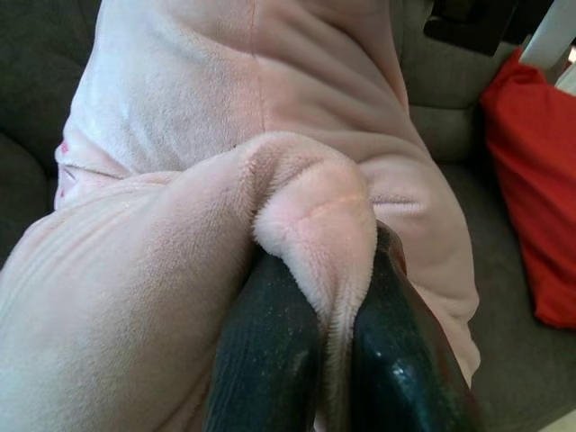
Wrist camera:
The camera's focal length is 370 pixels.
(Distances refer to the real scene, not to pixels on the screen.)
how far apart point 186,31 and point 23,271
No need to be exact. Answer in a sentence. A string stretched from point 186,31 to point 23,271 would measure 9 centimetres.
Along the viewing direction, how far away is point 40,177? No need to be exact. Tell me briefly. Along the camera's viewing axis, point 40,177 is 49 centimetres out.
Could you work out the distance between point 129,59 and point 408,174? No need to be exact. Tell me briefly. The distance of point 129,59 from point 408,174 is about 11 centimetres.
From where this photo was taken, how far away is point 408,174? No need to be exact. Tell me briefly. Point 408,174 sits 13 centimetres from the camera.
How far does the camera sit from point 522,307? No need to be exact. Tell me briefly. Judging by eye, point 522,307 is 59 centimetres from the camera.
